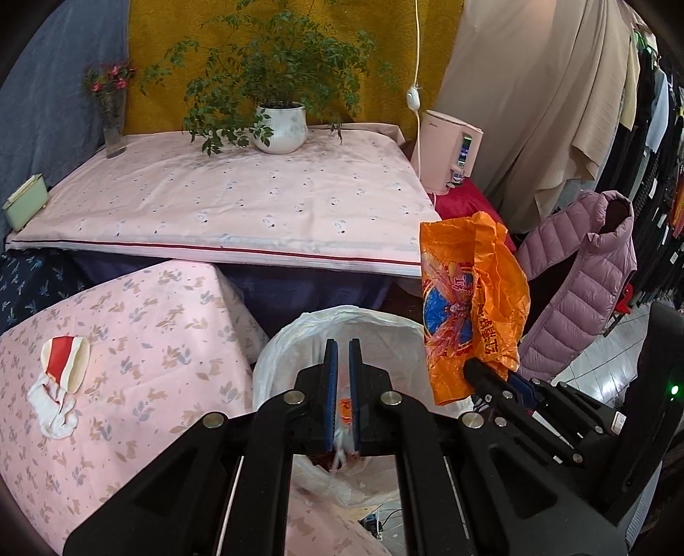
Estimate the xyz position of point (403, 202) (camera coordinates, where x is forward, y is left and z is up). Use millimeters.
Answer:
(563, -135, 169)

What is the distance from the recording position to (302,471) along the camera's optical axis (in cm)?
20.2

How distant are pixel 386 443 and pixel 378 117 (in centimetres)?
97.6

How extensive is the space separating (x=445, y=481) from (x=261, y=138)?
744 millimetres

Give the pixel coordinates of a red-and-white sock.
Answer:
(60, 385)

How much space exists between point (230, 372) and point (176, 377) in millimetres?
74

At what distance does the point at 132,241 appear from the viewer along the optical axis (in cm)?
36.8

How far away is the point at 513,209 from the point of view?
907 millimetres

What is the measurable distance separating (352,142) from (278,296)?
0.55m

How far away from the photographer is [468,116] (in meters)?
0.73

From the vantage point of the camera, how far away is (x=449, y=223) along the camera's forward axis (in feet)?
0.67

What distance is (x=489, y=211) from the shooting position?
28.87 inches

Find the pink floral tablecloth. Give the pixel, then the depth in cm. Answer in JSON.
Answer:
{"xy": [150, 342], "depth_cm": 28.4}

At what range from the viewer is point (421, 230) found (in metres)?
0.22

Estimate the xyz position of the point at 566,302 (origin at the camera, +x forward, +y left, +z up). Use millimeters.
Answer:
(511, -594, -66)

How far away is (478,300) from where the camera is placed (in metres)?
0.17

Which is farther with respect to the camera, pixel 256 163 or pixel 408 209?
pixel 256 163

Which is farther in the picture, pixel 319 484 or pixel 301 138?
pixel 301 138

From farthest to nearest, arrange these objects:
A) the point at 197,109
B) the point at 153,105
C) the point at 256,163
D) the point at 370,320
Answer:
1. the point at 153,105
2. the point at 256,163
3. the point at 197,109
4. the point at 370,320
